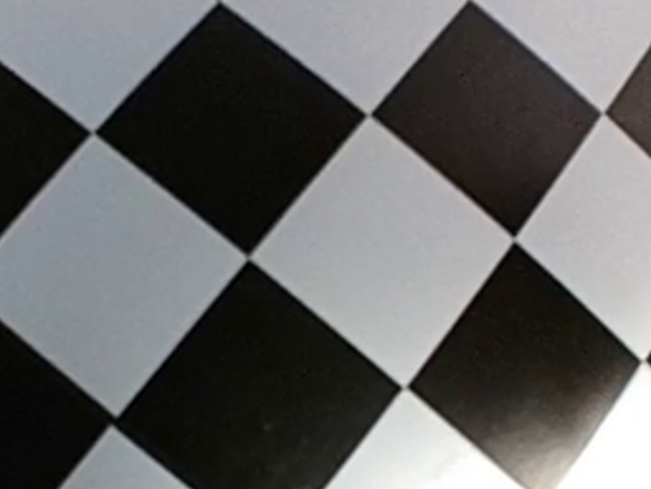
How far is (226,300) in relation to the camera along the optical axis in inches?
5.08

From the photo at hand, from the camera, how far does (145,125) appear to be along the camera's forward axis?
5.21 inches

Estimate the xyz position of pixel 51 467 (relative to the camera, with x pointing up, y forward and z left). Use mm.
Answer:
(-33, 118, 40)

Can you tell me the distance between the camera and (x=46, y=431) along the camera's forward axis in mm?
119

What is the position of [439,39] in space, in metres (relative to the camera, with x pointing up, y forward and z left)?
(0.036, 0.146, -0.020)

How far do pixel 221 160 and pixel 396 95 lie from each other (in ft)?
0.104

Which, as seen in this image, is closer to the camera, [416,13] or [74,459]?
[74,459]

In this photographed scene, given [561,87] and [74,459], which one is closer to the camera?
[74,459]

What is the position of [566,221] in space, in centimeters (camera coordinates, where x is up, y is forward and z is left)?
(0.5, 14.4, -4.1)

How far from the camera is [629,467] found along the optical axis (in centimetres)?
13.7

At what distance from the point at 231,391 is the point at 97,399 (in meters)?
0.020

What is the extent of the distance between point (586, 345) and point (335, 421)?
0.046 m

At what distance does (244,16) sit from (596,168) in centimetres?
6.6

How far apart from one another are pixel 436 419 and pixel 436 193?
0.036 meters

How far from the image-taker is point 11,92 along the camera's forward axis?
0.424 feet

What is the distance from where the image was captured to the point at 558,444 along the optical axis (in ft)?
0.444

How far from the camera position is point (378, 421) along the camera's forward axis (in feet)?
0.426

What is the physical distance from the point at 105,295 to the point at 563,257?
0.249ft

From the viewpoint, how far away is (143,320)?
126 mm

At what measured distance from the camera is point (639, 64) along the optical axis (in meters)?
0.155
